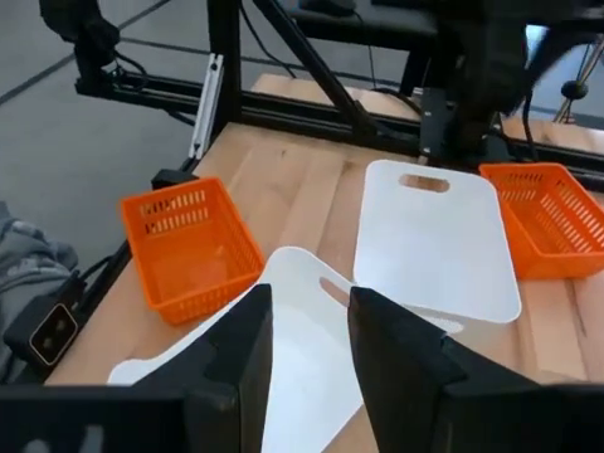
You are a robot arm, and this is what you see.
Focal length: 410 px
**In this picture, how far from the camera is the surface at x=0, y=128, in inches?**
The surface at x=0, y=128 sits about 76.2 inches away.

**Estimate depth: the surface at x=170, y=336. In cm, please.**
The depth is 38.4 centimetres.

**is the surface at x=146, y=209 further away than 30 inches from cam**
nope

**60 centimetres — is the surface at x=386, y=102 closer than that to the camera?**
nope

